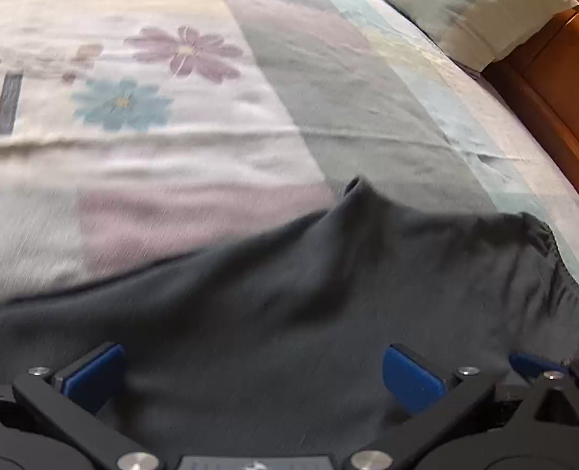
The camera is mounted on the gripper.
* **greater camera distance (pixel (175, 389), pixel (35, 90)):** Pixel (35, 90)
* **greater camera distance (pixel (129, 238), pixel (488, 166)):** Pixel (488, 166)
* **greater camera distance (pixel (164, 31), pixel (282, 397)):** Pixel (164, 31)
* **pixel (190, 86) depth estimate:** 11 inches
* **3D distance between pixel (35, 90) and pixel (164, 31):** 6 inches
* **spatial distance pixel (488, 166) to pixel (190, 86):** 16 inches
